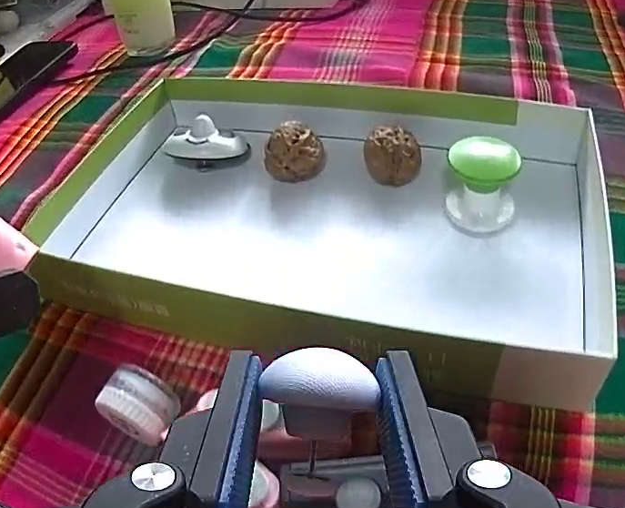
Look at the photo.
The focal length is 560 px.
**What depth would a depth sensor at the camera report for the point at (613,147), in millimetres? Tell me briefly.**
About 280 millimeters.

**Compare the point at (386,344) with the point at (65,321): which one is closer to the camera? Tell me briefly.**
The point at (386,344) is nearer.

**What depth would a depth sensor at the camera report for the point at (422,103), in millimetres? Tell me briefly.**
The depth is 274 millimeters.

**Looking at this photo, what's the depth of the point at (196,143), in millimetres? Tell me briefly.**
281 millimeters from the camera.

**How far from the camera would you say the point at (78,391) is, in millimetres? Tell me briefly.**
It's roughly 210 millimeters from the lens.

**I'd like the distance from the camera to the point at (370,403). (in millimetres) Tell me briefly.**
Depth: 109 millimeters.

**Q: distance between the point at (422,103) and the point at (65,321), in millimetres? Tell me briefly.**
Just about 202 millimeters.

